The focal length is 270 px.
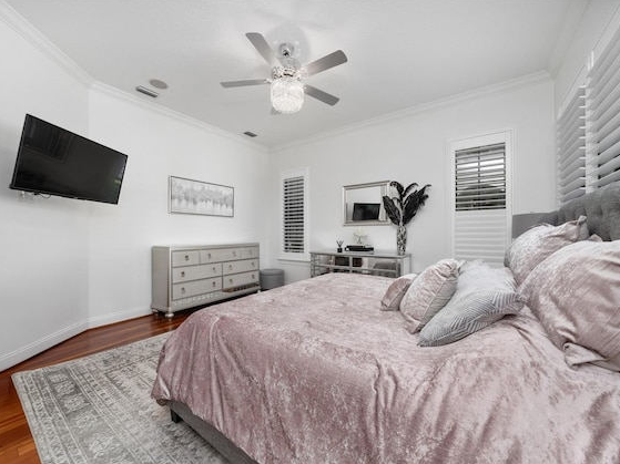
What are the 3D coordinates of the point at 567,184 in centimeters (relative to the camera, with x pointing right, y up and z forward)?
(247, 46, 264)

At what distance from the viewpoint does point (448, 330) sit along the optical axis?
3.41 feet

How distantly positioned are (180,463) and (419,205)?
3.60 metres

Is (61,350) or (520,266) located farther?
(61,350)

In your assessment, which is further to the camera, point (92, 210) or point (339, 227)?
point (339, 227)

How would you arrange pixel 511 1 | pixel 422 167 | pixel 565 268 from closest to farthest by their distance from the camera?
pixel 565 268 → pixel 511 1 → pixel 422 167

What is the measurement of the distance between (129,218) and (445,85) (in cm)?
430

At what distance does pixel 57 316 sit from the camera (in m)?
2.75

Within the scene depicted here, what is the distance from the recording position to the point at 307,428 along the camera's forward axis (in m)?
0.96

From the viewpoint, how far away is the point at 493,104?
3347mm

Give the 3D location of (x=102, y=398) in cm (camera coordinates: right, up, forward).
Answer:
(-141, -113, 185)

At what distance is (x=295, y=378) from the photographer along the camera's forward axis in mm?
1022

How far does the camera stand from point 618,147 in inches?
62.9

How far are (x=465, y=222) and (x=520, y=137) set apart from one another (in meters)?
1.12

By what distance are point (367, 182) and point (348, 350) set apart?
11.9 ft

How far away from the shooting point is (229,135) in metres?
4.78

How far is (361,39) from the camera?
2.48m

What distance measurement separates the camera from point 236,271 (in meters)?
4.50

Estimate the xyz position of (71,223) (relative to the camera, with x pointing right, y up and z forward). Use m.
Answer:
(-2.59, 0.10, 2.95)

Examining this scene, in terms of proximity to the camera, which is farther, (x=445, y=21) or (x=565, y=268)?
(x=445, y=21)

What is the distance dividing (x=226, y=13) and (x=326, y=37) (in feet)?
2.81

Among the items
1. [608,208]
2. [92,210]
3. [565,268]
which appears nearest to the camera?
[565,268]

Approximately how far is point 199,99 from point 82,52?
1192mm
